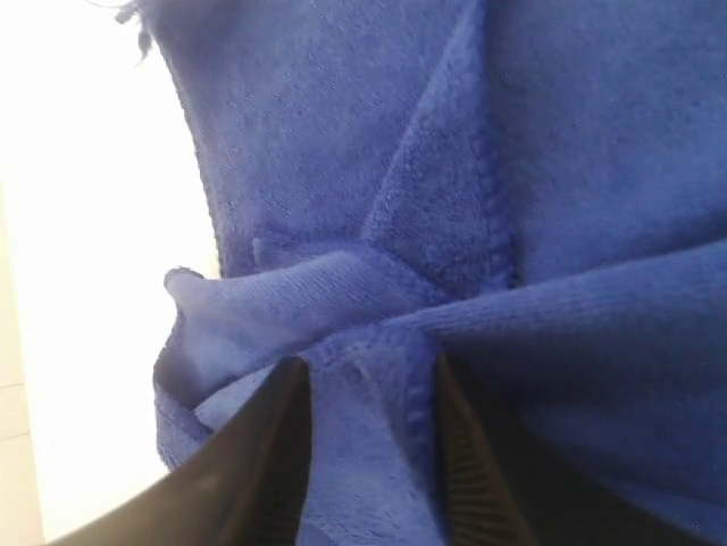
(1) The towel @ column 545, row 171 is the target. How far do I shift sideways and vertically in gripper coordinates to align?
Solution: 3.7 centimeters right / 4.5 centimeters up
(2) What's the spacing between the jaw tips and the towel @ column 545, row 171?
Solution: 6.1 centimeters
